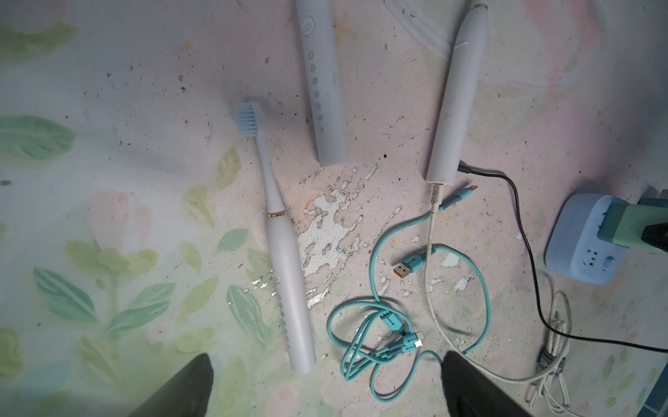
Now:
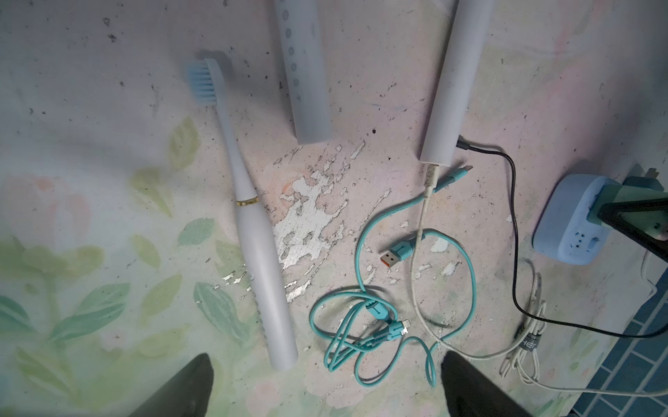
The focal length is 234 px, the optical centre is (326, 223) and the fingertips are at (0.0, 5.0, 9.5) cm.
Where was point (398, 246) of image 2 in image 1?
[410, 259]
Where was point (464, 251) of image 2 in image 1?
[475, 266]
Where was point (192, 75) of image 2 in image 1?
[239, 114]
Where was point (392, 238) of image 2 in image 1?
[404, 251]
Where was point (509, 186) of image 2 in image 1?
[514, 205]
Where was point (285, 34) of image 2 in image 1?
[312, 82]
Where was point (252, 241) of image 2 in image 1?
[279, 249]
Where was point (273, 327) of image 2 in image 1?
[295, 332]
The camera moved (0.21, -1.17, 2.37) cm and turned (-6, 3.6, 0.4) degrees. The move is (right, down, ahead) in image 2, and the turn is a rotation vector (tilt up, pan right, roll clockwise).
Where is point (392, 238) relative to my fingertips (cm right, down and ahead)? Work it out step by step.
In image 1: (404, 251)
Lens distortion: small, but non-square pixels can throw off triangulation
Depth ≈ 22.0 cm
Right of the camera = (x - centre x) · depth / focal length = (392 - 326) · 22.0 / 234 = 6.2 cm
Down from the camera = (y - centre y) · depth / focal length = (238 - 223) · 22.0 / 234 = 1.4 cm
Offset = (right, down, depth) - fingertips = (6.2, 1.4, 22.0) - (0.0, 5.0, 9.5) = (6.2, -3.6, 12.5) cm
Between the fingers? no
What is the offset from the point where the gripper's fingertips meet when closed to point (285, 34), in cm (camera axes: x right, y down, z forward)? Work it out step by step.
In image 1: (312, 82)
Lens distortion: small, but non-square pixels can throw off triangulation
Depth ≈ 13.0 cm
Right of the camera ≈ -2.3 cm
Down from the camera ≈ -9.9 cm
Offset = (right, down, depth) - fingertips = (-2.3, -9.9, 13.0) - (0.0, 5.0, 9.5) = (-2.3, -14.9, 3.5) cm
Between the fingers? no
